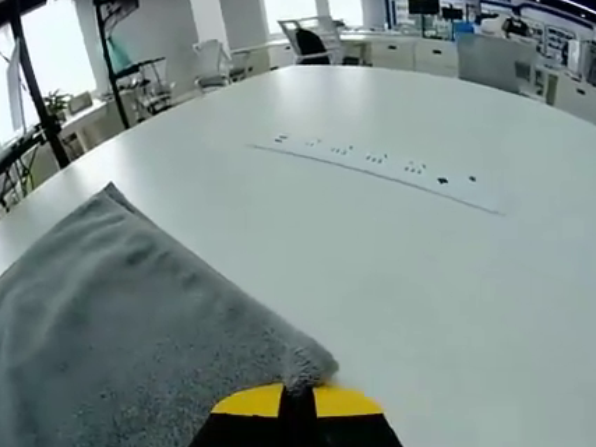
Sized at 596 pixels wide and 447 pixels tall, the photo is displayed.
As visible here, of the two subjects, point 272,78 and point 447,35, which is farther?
point 447,35

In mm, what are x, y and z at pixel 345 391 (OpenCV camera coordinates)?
(18, 61, 94)

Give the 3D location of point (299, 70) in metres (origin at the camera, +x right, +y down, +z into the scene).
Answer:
(0.007, -0.484, 0.840)

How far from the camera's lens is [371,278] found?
0.17 meters

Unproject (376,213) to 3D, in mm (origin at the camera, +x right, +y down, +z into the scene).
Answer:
(60, -9, 222)

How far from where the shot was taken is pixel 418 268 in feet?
0.57

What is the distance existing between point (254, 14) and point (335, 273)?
4.77 meters

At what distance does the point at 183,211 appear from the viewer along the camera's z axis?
0.855 ft

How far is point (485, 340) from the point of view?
12.6 centimetres

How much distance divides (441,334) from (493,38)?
235.8 cm

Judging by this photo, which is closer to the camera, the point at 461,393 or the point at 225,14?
the point at 461,393

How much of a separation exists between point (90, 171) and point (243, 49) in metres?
3.73

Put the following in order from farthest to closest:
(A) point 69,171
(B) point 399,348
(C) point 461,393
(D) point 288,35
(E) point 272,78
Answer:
(D) point 288,35
(E) point 272,78
(A) point 69,171
(B) point 399,348
(C) point 461,393

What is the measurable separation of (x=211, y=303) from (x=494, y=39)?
7.906 ft

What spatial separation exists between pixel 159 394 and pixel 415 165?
0.929 feet

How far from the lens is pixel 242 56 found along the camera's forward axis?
11.151ft

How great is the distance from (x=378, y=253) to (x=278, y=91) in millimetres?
530

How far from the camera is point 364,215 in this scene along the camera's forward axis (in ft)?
0.72

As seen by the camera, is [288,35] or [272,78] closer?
[272,78]

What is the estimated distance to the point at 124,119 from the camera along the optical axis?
1.59m

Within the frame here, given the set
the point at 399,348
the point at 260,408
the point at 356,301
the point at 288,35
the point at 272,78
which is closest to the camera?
the point at 260,408

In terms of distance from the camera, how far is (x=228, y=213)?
0.25 metres

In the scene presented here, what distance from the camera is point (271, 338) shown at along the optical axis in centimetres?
13.2
